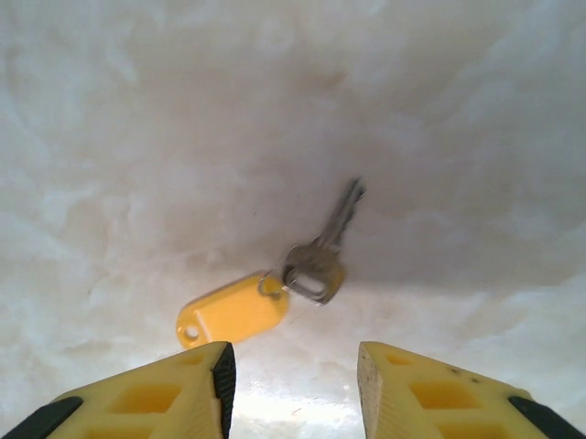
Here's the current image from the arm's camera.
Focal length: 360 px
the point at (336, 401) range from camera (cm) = 14.7
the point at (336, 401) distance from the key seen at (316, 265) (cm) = 5.7
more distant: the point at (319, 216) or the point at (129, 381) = point at (319, 216)
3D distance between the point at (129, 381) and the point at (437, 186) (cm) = 12.4
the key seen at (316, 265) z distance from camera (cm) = 14.6
